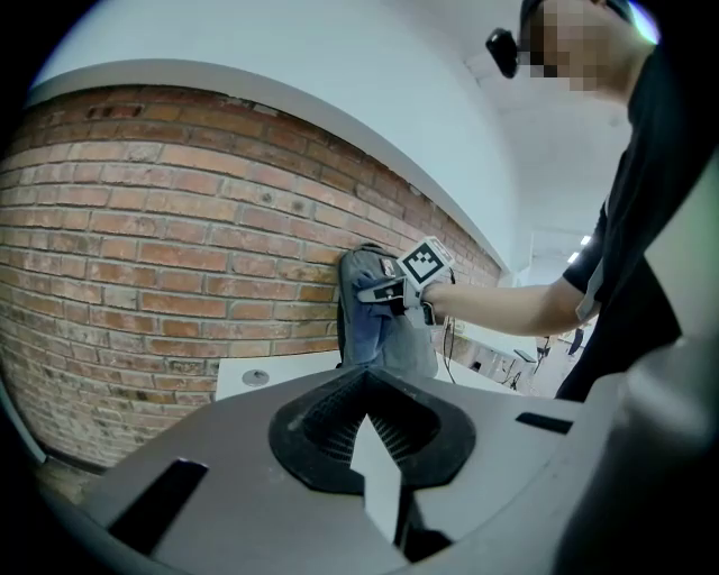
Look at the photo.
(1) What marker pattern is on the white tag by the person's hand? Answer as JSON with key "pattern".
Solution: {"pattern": "black and white square fiducial marker"}
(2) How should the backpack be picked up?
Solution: By its top handle
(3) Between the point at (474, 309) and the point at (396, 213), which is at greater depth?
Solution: point at (396, 213)
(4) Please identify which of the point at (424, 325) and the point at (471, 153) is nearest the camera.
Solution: point at (424, 325)
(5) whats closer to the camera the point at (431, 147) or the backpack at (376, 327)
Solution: backpack at (376, 327)
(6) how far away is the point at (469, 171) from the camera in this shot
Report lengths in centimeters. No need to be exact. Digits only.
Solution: 65
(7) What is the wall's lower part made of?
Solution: It seems to be made of reddish brick.
